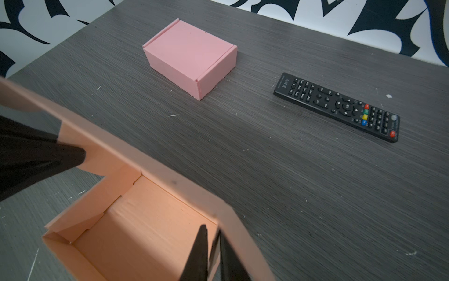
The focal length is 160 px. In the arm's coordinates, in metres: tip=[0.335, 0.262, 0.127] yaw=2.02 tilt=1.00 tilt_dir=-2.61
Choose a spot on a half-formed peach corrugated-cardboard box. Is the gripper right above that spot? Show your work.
Half-formed peach corrugated-cardboard box: at (124, 234)
Going straight down, the gripper lands at: (224, 235)
Offset right in the image ≈ -0.127 m
Offset up in the image ≈ 0.004 m
Image right, in the arm's axes = (cos(yaw), sin(yaw)) = (cos(2.02), sin(2.02)) = (-0.434, 0.901)
Image up, in the arm's axes = (-sin(yaw), cos(yaw)) = (-0.901, -0.434)
Move = offset right × image right + offset up × image up = -0.127 × (-0.434, 0.901) + 0.004 × (-0.901, -0.434) = (0.052, -0.116) m
New position = tip + move = (0.335, 0.262) + (0.052, -0.116) = (0.387, 0.146) m
Length of the move = √(0.052² + (-0.116)²) = 0.127 m
Lined up (within 0.02 m)? 0.127 ≥ 0.02, so no
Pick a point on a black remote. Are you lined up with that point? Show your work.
Black remote: at (373, 120)
Going straight down, the gripper lands at: (224, 235)
Offset right in the image ≈ 0.219 m
Offset up in the image ≈ 0.131 m
Image right, in the arm's axes = (cos(yaw), sin(yaw)) = (cos(2.02), sin(2.02)) = (-0.434, 0.901)
Image up, in the arm's axes = (-sin(yaw), cos(yaw)) = (-0.901, -0.434)
Move = offset right × image right + offset up × image up = 0.219 × (-0.434, 0.901) + 0.131 × (-0.901, -0.434) = (-0.213, 0.140) m
New position = tip + move = (0.335, 0.262) + (-0.213, 0.140) = (0.122, 0.402) m
Length of the move = √((-0.213)² + 0.140²) = 0.255 m
Lined up (within 0.02 m)? 0.255 ≥ 0.02, so no
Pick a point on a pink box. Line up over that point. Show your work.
Pink box: at (187, 55)
Going straight down, the gripper lands at: (224, 235)
Offset right in the image ≈ -0.051 m
Offset up in the image ≈ 0.265 m
Image right, in the arm's axes = (cos(yaw), sin(yaw)) = (cos(2.02), sin(2.02)) = (-0.434, 0.901)
Image up, in the arm's axes = (-sin(yaw), cos(yaw)) = (-0.901, -0.434)
Move = offset right × image right + offset up × image up = -0.051 × (-0.434, 0.901) + 0.265 × (-0.901, -0.434) = (-0.217, -0.161) m
New position = tip + move = (0.335, 0.262) + (-0.217, -0.161) = (0.118, 0.101) m
Length of the move = √((-0.217)² + (-0.161)²) = 0.270 m
Lined up before the move (within 0.02 m)? 0.270 ≥ 0.02, so no
